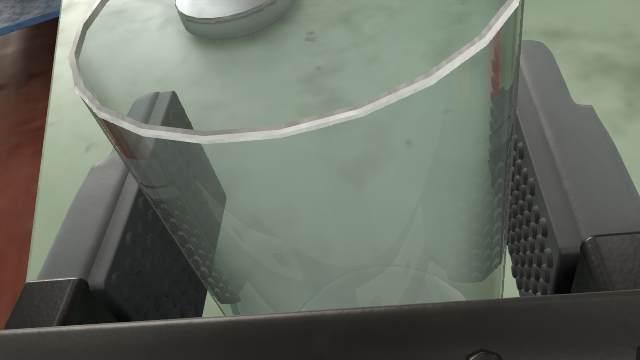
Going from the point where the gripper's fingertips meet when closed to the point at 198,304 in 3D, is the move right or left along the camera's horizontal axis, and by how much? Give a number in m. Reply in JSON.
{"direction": "left", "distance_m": 0.032}

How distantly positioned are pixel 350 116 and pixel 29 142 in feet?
6.57

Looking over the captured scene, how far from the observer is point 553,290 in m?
0.08

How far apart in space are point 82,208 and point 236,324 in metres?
0.05

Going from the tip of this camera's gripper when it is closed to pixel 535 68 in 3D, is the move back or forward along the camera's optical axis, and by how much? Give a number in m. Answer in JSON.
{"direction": "back", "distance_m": 0.029}

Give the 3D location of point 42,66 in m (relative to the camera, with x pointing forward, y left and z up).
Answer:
(2.151, 1.096, 0.448)

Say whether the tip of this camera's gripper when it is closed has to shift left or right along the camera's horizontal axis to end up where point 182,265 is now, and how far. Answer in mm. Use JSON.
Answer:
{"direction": "left", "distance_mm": 35}

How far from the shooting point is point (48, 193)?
0.27m

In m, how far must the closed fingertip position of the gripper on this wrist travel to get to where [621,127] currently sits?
0.15

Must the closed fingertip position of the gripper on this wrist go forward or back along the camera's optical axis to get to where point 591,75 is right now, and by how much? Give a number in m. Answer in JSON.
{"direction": "forward", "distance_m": 0.117}

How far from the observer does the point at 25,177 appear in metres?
1.68

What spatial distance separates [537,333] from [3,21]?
2235 millimetres

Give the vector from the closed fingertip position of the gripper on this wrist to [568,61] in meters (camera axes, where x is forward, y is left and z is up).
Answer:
(0.127, -0.112, 0.044)

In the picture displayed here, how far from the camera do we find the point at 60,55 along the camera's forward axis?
36.2cm

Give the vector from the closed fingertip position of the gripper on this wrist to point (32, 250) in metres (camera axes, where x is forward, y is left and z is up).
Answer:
(0.111, 0.133, -0.043)

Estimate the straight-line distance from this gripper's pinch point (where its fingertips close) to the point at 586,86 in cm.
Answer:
16.3

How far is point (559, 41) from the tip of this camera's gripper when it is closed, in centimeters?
18.7

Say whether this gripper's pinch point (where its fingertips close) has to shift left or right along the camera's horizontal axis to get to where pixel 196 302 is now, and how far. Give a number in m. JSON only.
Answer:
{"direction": "left", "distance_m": 0.033}

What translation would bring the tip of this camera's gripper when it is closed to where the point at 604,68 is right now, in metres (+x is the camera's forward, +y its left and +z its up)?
(0.119, -0.125, 0.039)

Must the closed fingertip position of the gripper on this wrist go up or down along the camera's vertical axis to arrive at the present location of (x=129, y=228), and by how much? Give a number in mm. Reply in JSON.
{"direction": "down", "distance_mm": 20}
